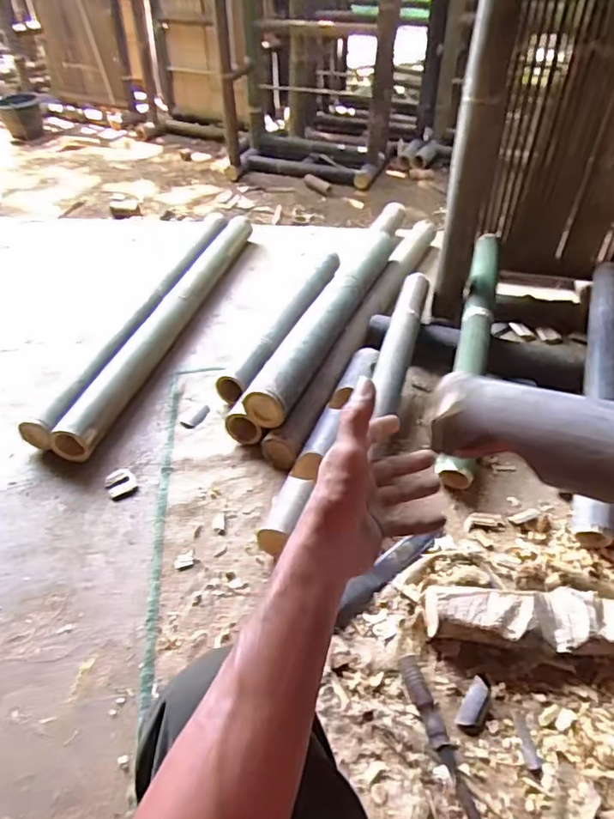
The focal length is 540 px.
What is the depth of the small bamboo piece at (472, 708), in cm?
68.9
